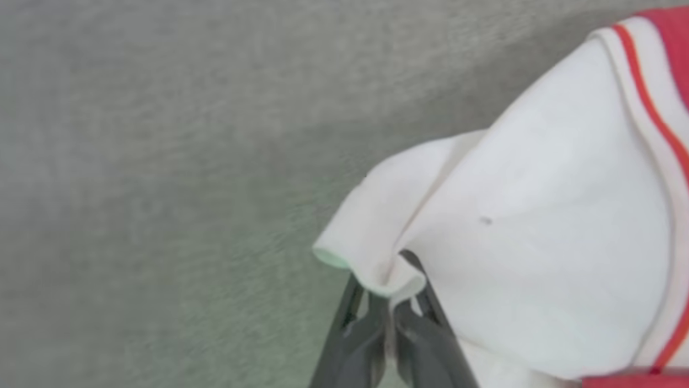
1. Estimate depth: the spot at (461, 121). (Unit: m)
It's roughly 0.163 meters from the lens.
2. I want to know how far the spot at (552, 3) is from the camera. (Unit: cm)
Close to 16.9 centimeters.
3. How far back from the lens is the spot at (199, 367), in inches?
Approximately 6.4 inches.
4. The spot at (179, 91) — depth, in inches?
7.1 inches from the camera.
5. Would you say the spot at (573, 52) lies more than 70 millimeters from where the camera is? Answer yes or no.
yes
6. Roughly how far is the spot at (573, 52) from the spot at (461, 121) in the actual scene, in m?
It's about 0.050 meters.
